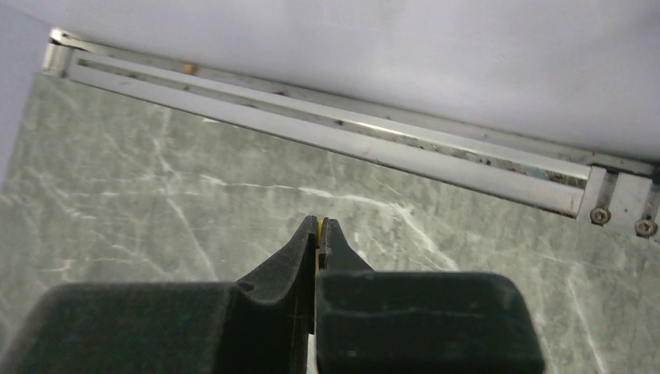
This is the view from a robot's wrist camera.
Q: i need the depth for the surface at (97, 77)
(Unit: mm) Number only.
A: 402
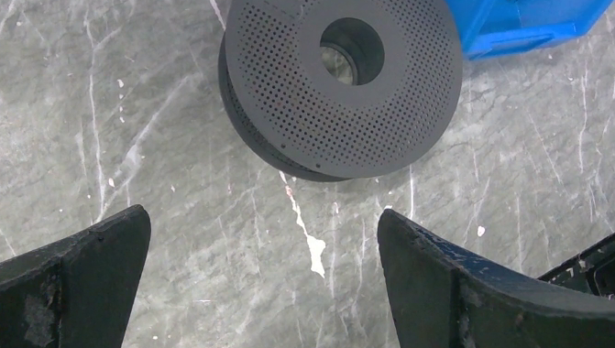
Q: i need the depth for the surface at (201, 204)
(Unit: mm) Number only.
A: 331
